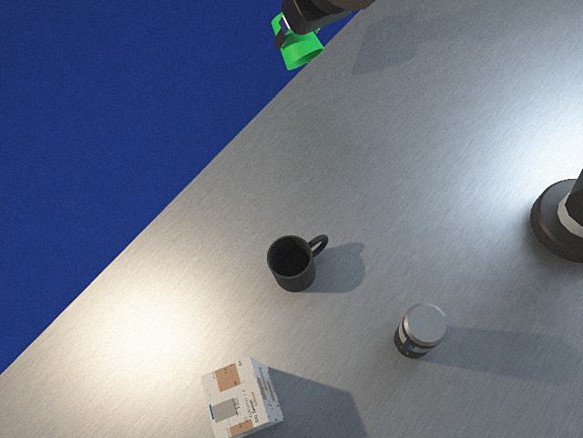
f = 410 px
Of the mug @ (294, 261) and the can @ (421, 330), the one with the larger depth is the mug.
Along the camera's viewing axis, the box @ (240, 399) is 50 cm out.
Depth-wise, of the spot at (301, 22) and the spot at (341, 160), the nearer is the spot at (301, 22).
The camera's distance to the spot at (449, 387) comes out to 59 cm.
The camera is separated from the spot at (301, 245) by 66 cm.
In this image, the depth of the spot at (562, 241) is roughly 62 cm.
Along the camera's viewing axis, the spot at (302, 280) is 63 cm out.
